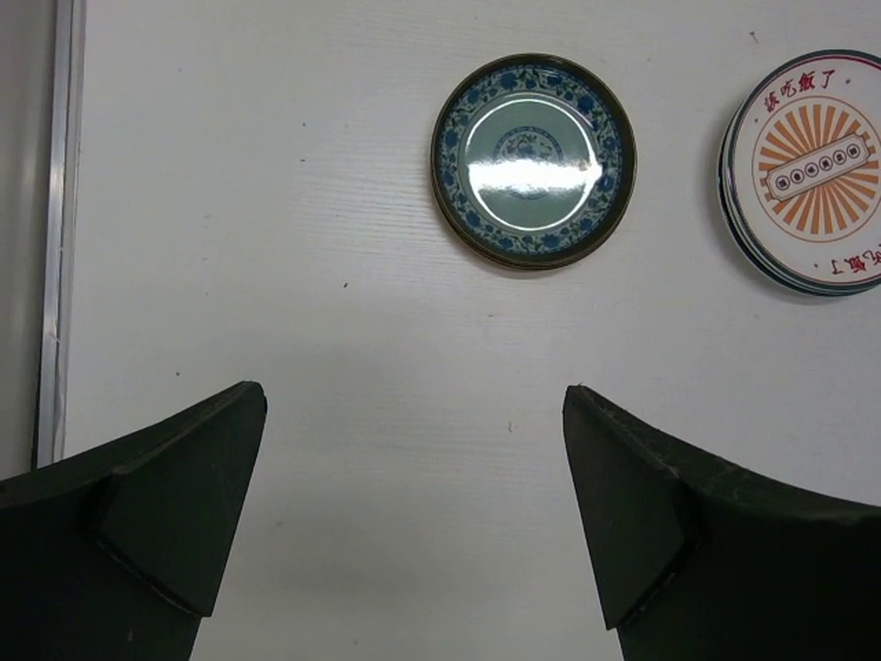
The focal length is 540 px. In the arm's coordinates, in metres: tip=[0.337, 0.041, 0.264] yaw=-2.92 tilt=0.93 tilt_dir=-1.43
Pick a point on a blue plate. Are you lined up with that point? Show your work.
Blue plate: pixel (533, 148)
Spot straight below the gripper: (391, 372)
Gap right in the picture ≈ 0.105 m
Gap up in the picture ≈ 0.166 m
Picture right, in the arm's axes = (cos(yaw), sin(yaw)) = (cos(-2.92), sin(-2.92)) = (-0.976, -0.220)
Picture up, in the arm's axes = (-sin(yaw), cos(yaw)) = (0.220, -0.976)
Move = gap right × picture right + gap up × picture up = 0.105 × (-0.976, -0.220) + 0.166 × (0.220, -0.976) = (-0.066, -0.185) m
Goal = tip + move = (0.337, 0.041) + (-0.066, -0.185) = (0.271, -0.144) m
Length of the move = √((-0.066)² + (-0.185)²) = 0.196 m
Lined up (within 0.02 m)? 0.196 ≥ 0.02, so no
